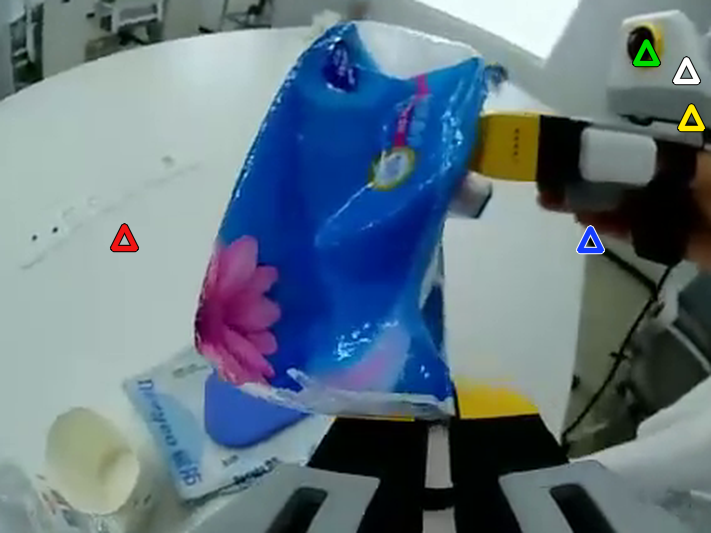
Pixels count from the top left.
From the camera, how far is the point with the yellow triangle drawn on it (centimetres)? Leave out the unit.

9.5

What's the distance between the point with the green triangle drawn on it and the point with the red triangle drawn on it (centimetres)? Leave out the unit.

48.4

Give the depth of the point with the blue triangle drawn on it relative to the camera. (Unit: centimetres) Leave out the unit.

199.9

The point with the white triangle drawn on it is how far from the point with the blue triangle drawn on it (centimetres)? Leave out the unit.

238.4

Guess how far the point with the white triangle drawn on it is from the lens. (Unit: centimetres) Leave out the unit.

8.7

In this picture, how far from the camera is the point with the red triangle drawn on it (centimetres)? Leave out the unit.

34.7

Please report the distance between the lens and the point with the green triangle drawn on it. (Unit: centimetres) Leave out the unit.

10.5

